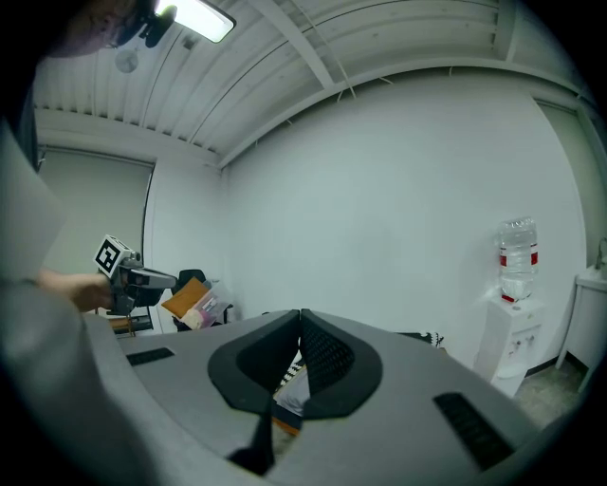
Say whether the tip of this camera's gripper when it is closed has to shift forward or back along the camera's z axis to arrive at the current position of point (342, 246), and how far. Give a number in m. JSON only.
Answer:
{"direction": "forward", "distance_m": 0.930}

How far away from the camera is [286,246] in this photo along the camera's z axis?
1.32 meters

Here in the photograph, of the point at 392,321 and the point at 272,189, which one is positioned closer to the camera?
the point at 392,321

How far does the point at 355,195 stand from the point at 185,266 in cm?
200.5

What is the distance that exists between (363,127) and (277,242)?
1.29m

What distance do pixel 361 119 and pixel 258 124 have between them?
122.0cm

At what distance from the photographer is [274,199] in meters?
1.43

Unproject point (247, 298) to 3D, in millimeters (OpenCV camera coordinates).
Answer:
(-701, 710, 1631)

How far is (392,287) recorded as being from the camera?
0.84 meters

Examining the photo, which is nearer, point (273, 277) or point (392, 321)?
point (392, 321)

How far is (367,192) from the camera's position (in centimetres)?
94.9

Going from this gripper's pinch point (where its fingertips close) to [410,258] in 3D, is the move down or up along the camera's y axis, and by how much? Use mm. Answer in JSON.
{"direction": "down", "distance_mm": 60}

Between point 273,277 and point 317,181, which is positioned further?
point 273,277

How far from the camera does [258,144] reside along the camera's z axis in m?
1.67

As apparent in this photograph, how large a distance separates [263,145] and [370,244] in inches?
67.71

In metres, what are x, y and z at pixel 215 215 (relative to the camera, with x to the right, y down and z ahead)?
(-1.291, -0.367, 1.892)

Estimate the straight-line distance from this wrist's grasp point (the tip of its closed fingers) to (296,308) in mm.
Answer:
1264

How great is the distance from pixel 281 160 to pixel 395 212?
1217mm

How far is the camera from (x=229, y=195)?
1.94m

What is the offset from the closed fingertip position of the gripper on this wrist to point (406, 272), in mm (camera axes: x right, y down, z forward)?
(664, 152, 690)

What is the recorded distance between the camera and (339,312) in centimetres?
102.4

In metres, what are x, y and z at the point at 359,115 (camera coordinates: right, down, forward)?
(0.487, -1.094, 0.964)

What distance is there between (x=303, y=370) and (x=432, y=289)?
984mm

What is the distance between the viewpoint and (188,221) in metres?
1.56

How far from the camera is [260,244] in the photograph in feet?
4.97
